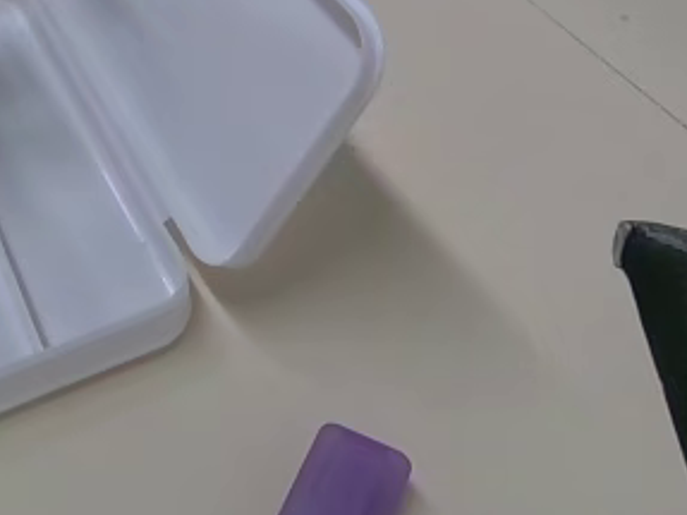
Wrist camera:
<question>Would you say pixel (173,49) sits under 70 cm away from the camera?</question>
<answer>yes</answer>
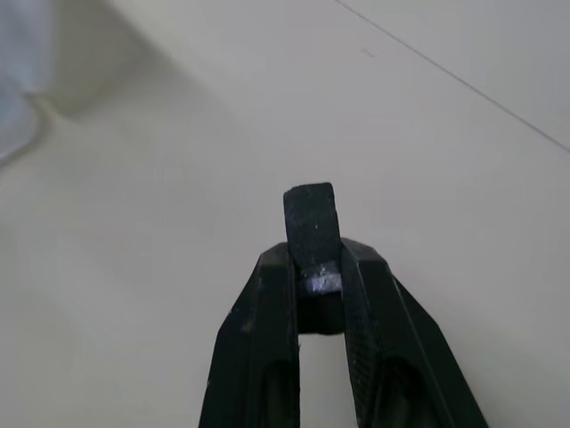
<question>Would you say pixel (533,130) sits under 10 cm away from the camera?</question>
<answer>no</answer>
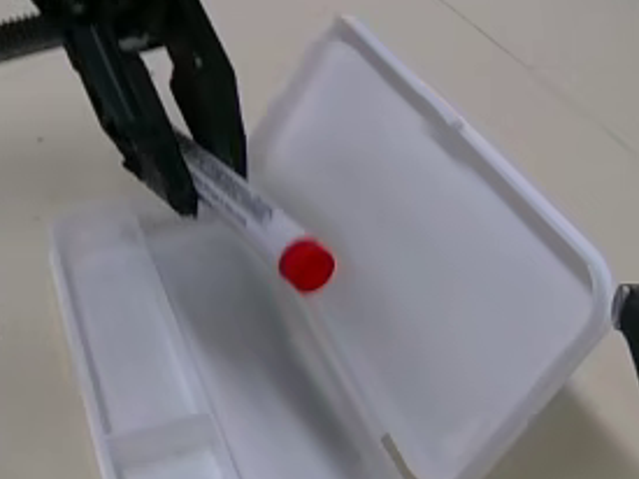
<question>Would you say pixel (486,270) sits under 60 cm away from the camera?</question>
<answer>yes</answer>
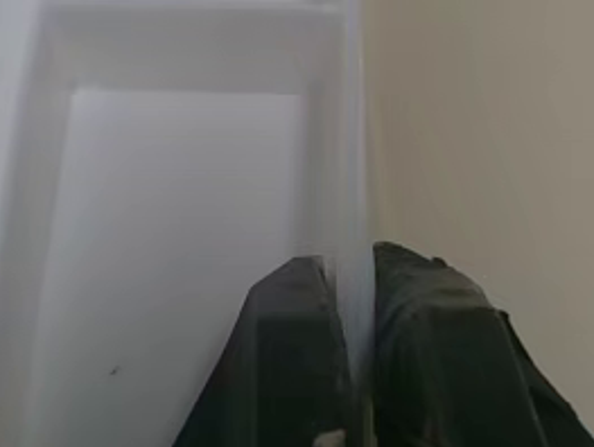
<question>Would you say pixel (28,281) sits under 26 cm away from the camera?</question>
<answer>yes</answer>
